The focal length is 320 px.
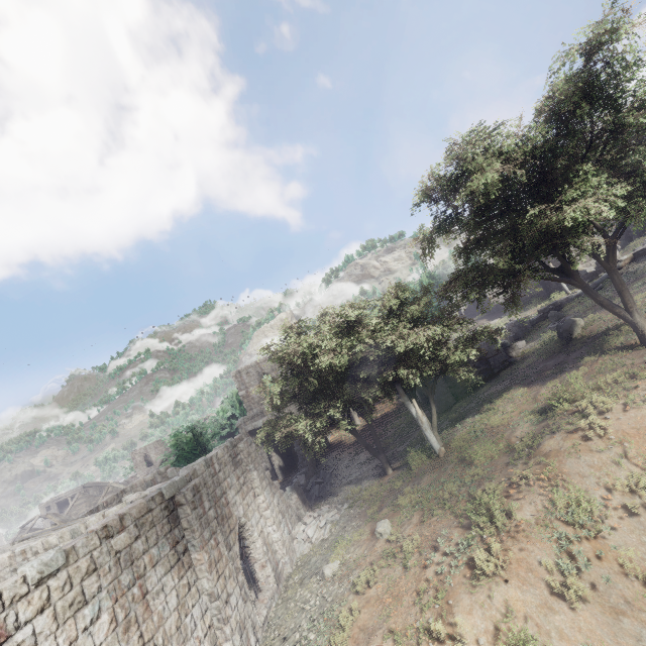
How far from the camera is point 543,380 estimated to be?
16.2 m

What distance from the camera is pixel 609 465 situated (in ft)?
30.9

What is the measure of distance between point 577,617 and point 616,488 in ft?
12.7

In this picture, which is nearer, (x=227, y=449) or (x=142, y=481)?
(x=227, y=449)

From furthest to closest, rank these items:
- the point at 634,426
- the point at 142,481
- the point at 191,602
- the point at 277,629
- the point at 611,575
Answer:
the point at 142,481 > the point at 277,629 > the point at 634,426 > the point at 191,602 > the point at 611,575

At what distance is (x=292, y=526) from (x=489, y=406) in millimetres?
12260

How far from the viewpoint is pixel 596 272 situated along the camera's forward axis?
30.4 meters

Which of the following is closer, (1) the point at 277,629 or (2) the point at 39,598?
(2) the point at 39,598

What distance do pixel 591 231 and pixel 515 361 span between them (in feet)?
37.0

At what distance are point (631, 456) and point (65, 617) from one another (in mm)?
14191

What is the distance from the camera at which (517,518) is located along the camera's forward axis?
8.98 metres

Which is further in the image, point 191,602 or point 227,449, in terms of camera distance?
point 227,449

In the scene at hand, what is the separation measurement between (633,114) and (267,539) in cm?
2280

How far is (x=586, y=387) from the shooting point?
12.0 metres

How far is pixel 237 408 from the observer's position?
4203 centimetres

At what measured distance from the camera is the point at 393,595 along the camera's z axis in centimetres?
904

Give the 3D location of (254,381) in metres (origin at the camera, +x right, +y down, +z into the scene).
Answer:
(-6.68, 5.69, 31.66)

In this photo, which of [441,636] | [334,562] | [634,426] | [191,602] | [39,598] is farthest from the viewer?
[334,562]

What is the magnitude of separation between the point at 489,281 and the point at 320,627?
15.1 metres

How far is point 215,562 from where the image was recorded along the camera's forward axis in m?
10.2

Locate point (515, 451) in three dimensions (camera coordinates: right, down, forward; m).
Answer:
(7.02, 4.70, 11.79)

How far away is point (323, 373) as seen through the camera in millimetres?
16578

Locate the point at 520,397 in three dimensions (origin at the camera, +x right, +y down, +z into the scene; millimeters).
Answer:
(9703, 3648, 15883)
